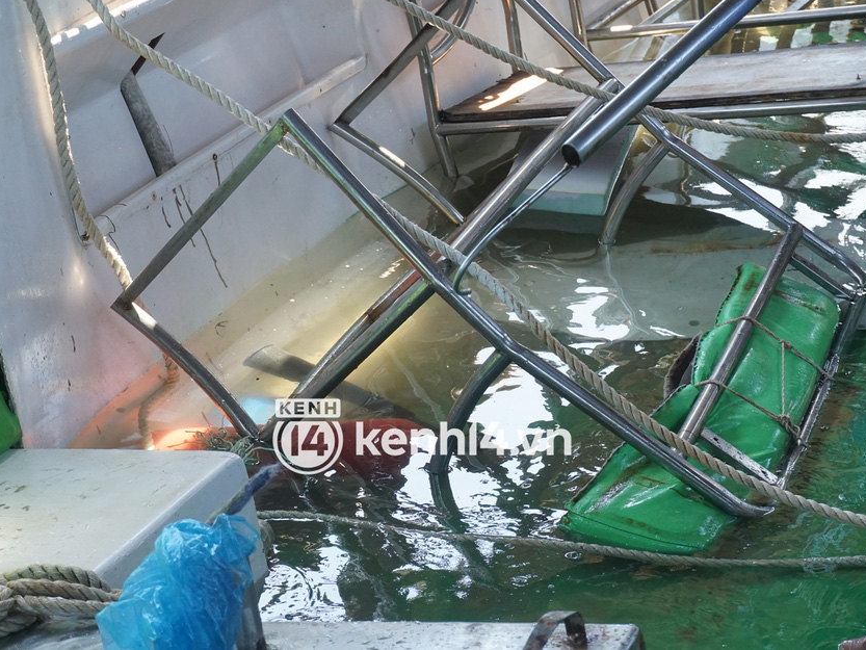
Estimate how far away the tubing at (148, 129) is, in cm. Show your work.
Opposite edges: (126, 73), (167, 171)
Actual size ≈ 22.0 cm
Size in the image = sqrt((167 - 126)^2 + (171 - 73)^2) = 106 px
Focal length ≈ 2020 px
Distance from the camera = focal length * actual size / size in the image = 2020 * 22.0 / 106 = 419.2 cm
